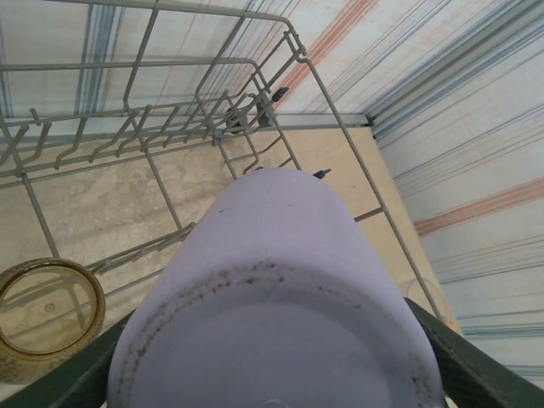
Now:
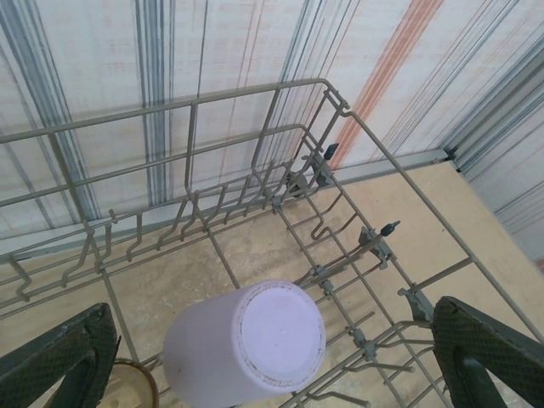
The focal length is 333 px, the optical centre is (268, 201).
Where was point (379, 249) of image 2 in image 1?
hidden
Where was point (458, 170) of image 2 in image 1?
[374, 136]
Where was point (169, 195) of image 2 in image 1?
[100, 107]
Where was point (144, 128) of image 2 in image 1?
[88, 22]
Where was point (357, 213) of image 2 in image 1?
[292, 158]
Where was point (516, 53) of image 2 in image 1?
[443, 41]
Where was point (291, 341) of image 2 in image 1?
hidden
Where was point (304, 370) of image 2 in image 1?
hidden
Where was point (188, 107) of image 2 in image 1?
[147, 10]
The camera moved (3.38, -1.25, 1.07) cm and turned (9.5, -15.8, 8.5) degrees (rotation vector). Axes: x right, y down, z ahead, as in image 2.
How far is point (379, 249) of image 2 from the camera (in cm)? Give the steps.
Match in image 1: hidden, so can't triangulate
Depth by eye ≈ 35.0 cm
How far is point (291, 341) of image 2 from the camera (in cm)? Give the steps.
Match in image 1: hidden, so can't triangulate
Depth by eye ≈ 18.5 cm
